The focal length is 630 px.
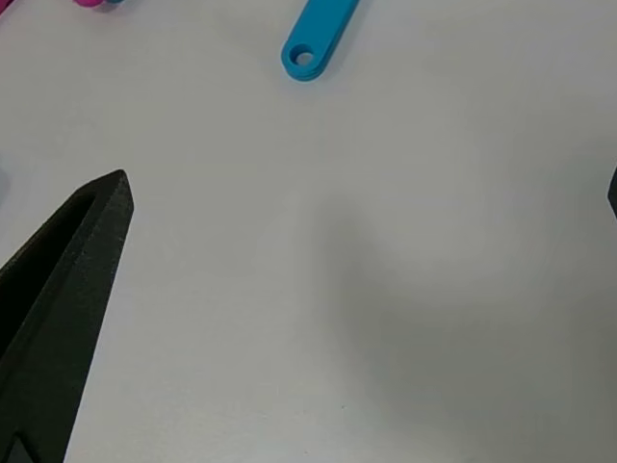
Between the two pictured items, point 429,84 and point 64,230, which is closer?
point 64,230

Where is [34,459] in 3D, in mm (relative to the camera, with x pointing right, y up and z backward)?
(-36, -30, -84)

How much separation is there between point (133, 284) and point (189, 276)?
23 millimetres

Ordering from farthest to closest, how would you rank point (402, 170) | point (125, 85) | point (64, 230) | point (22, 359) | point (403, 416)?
1. point (125, 85)
2. point (402, 170)
3. point (403, 416)
4. point (64, 230)
5. point (22, 359)

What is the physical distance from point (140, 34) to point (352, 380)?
0.576 ft

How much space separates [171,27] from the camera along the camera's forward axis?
0.28 metres

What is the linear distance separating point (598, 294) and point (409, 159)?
8.3 cm

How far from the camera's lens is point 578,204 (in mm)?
223

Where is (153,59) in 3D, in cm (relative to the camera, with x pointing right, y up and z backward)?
(-6.7, 7.5, -27.2)

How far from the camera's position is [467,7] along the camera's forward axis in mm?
251

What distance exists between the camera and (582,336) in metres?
0.21

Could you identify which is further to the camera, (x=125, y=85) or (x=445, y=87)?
(x=125, y=85)

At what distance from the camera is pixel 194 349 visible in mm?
235

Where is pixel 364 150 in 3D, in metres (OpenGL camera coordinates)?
(0.022, 0.032, -0.244)

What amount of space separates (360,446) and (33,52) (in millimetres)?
222

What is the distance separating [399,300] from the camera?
0.23 meters

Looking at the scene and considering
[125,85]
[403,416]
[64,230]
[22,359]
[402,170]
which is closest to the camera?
[22,359]

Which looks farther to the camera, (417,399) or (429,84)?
(429,84)

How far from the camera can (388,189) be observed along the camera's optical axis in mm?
238

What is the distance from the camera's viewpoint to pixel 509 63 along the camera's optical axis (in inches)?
9.53

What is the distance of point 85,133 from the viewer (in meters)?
0.27

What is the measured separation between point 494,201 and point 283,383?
3.98 inches

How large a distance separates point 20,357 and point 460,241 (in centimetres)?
17.4
